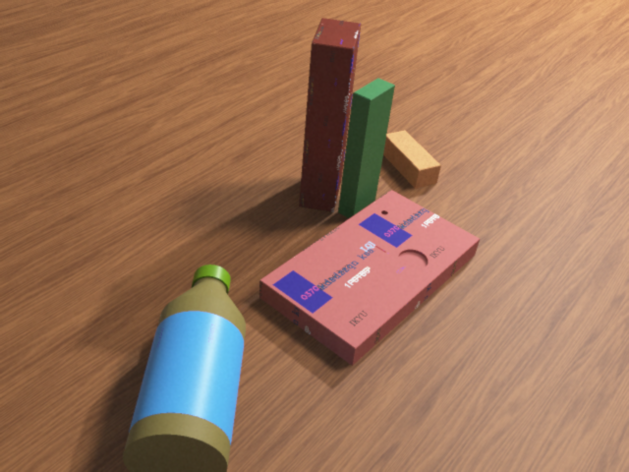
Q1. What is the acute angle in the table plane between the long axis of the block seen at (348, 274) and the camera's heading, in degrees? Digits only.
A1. 38

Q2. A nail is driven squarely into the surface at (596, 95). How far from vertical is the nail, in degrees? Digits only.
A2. 0

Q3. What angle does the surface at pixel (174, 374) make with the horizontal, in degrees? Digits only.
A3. 12

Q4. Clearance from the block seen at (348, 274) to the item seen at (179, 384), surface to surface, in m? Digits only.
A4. 0.03

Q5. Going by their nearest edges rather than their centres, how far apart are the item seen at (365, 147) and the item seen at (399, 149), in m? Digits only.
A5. 0.05

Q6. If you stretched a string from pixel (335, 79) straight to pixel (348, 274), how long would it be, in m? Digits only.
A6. 0.17

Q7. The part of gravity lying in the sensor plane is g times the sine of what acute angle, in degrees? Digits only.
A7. 50

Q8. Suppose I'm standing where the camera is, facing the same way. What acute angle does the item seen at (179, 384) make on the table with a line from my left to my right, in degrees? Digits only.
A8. 89

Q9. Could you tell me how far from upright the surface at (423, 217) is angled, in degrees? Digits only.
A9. 90

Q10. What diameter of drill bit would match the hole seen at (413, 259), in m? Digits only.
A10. 0.03

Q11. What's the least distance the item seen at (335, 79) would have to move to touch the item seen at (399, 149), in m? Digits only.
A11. 0.07

